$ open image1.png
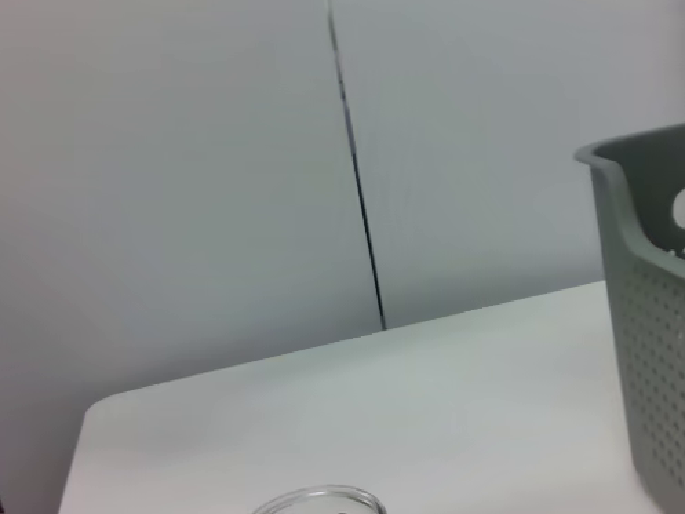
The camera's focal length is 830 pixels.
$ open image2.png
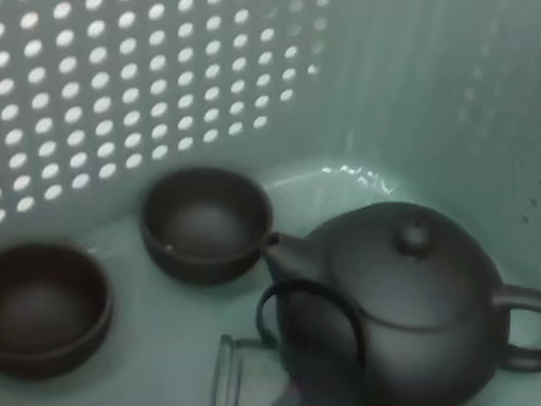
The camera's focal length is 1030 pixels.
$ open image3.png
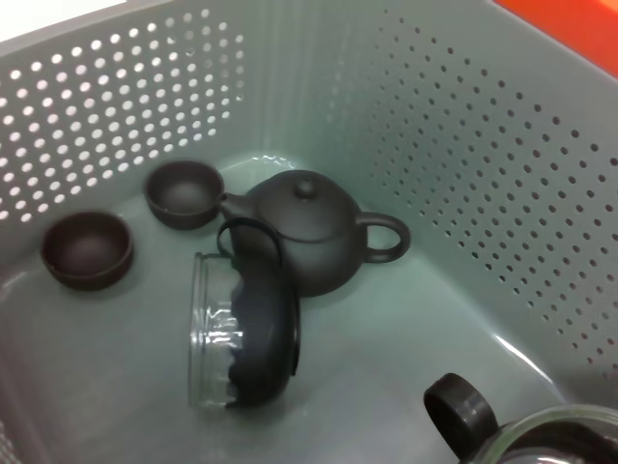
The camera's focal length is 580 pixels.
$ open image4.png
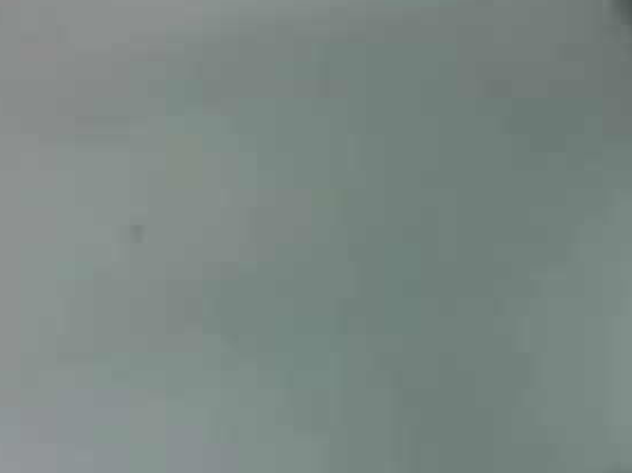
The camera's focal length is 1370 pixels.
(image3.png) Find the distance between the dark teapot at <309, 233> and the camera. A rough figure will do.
32 centimeters

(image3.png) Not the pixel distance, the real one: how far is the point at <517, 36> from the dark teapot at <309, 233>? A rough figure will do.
14 centimeters

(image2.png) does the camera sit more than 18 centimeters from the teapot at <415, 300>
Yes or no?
yes

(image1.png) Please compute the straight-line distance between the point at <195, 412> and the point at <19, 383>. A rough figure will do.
20 centimeters

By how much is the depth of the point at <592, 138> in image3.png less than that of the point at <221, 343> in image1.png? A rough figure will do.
56 centimeters

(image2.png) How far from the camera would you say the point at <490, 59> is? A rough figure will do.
35 centimeters

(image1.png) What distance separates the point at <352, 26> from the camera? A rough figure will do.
76 centimeters

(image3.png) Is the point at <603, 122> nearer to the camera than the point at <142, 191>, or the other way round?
the point at <603, 122>

